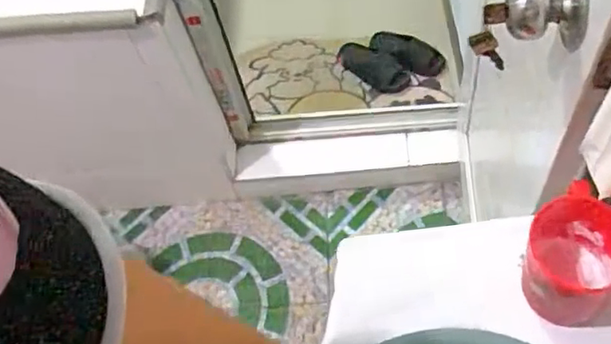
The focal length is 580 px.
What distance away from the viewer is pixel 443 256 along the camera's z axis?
59.1cm

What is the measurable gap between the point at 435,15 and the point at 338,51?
0.322 metres

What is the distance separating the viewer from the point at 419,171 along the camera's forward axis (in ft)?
4.580

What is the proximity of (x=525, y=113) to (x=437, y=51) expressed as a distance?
44.5cm

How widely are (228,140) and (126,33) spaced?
17.29 inches

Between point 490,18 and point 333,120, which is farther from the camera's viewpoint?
point 333,120

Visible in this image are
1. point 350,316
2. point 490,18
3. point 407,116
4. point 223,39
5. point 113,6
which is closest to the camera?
point 490,18

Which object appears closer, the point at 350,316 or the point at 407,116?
the point at 350,316

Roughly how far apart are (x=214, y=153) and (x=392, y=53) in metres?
0.652

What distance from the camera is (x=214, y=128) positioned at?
4.583 ft

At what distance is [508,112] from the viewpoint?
1.338 meters

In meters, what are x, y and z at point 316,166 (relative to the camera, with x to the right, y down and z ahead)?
(0.034, -0.017, 1.429)

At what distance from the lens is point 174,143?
1398 millimetres

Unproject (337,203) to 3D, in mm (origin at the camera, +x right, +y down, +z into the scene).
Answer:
(86, 74, 1448)

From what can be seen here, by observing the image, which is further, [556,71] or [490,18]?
[556,71]

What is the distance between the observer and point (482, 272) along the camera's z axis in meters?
0.575

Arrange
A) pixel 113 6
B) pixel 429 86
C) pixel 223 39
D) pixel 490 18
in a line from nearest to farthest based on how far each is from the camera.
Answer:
pixel 490 18 → pixel 113 6 → pixel 223 39 → pixel 429 86

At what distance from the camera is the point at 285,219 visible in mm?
1456

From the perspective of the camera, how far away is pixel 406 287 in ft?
1.927

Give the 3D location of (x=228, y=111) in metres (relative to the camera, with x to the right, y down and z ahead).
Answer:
(-0.171, -0.145, 1.375)

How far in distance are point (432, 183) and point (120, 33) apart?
77.6 centimetres

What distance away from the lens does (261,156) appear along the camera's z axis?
1447 mm

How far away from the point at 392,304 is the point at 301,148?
35.02 inches
